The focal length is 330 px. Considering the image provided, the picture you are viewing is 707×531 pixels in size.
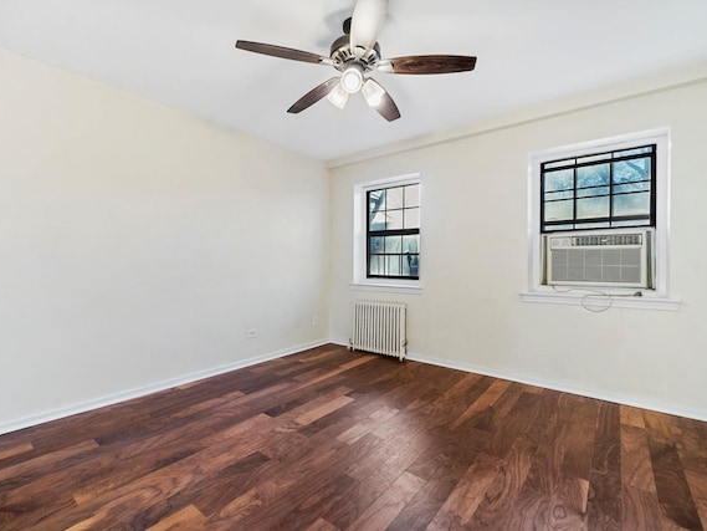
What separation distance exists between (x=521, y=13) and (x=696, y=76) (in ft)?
5.10

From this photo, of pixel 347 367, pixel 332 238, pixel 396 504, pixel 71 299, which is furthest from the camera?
pixel 332 238

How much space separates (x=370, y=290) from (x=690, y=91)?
3.22 m

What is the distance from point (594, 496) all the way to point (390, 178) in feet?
10.9

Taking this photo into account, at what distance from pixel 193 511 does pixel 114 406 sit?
154 centimetres

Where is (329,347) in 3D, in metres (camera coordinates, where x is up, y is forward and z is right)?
(-1.07, 4.35, -0.32)

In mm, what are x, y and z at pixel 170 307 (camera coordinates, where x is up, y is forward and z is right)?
(-380, 2933, -1652)

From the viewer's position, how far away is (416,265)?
4117 mm

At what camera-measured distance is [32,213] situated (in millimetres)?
2205

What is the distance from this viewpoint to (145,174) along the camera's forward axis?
109 inches

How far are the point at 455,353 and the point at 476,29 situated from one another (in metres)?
2.81

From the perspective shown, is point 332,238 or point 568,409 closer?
point 568,409

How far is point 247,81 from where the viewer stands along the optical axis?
2.51m

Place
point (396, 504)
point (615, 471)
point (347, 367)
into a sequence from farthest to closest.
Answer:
point (347, 367)
point (615, 471)
point (396, 504)

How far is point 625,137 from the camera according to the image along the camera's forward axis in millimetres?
2764

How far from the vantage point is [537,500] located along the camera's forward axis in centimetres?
163

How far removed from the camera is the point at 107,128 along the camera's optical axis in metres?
2.53

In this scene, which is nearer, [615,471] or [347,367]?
[615,471]

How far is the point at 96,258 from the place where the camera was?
2485 mm

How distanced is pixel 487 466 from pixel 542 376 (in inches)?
60.6

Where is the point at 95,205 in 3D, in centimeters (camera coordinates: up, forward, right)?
(46, 247, -199)

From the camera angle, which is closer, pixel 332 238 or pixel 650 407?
pixel 650 407

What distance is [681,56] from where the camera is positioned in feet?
7.68
